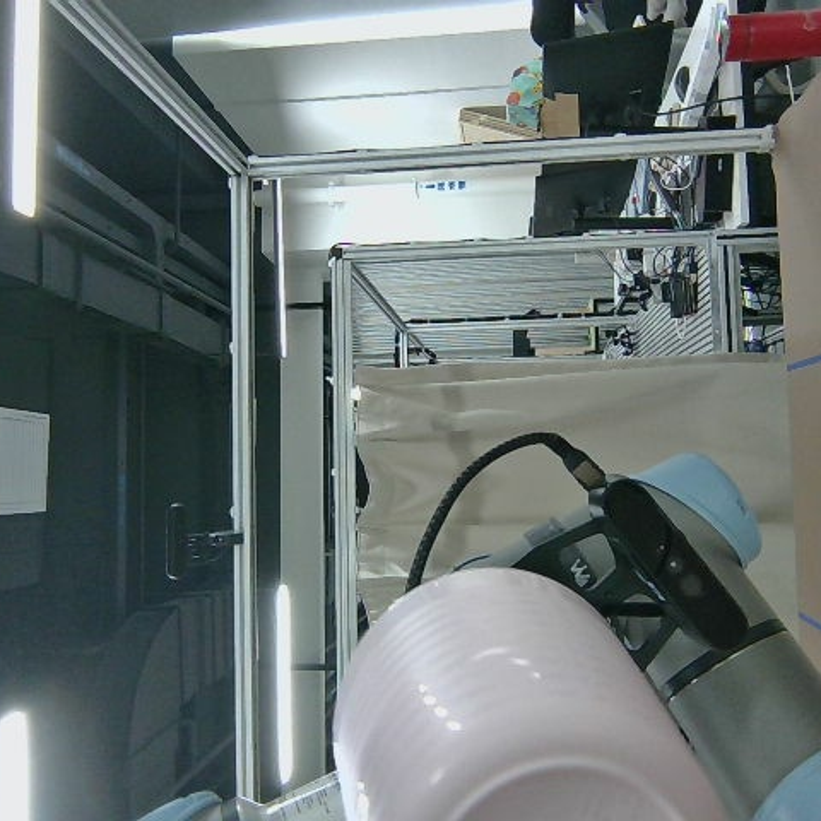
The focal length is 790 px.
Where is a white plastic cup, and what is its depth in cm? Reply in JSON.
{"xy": [493, 705], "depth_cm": 20.8}
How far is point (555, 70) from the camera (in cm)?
208.6
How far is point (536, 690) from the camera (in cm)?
21.1
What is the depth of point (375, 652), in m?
0.251
